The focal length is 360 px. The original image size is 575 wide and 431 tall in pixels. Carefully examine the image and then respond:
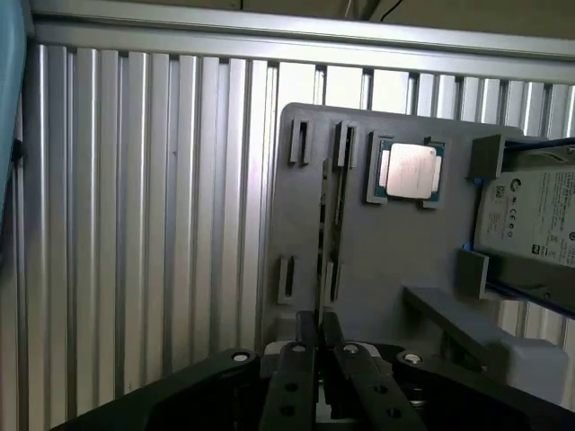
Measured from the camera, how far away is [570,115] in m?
0.309

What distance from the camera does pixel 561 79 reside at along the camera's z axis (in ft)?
0.999

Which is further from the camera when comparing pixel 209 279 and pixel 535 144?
pixel 209 279

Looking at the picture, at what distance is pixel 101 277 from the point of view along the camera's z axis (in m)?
0.293

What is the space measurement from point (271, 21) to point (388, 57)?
0.101 m

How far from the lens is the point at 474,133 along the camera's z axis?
29.6cm

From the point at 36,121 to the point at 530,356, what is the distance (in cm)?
36.7

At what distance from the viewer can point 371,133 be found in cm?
28.5

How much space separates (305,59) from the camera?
0.290m

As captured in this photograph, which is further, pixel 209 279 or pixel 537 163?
pixel 209 279

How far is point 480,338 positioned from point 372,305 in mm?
114

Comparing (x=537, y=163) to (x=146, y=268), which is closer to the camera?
(x=537, y=163)

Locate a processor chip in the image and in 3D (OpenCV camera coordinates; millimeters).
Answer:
(411, 171), at (99, -39, 280)

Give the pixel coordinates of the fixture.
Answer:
[378, 270]

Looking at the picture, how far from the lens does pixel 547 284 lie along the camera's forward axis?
22.1 cm

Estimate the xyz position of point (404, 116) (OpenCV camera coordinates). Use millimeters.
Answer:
(97, -85, 291)

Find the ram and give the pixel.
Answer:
(322, 255)

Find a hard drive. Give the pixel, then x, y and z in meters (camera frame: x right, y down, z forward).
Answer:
[532,215], at (0.166, -0.003, 0.236)

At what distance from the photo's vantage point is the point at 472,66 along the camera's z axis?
299mm

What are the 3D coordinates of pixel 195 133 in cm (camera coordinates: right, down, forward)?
(-7.5, -7.1, 29.1)

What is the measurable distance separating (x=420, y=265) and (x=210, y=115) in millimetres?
217
